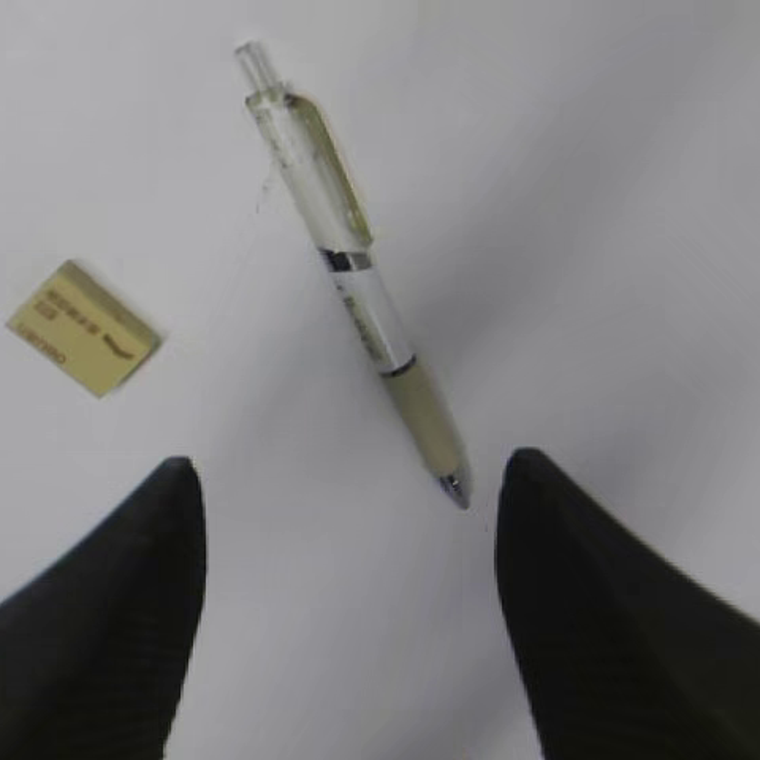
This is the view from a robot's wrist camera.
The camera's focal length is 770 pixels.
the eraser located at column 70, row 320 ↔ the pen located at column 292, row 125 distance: 7.6 cm
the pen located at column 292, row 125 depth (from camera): 19.3 cm
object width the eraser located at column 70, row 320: 3.1 cm
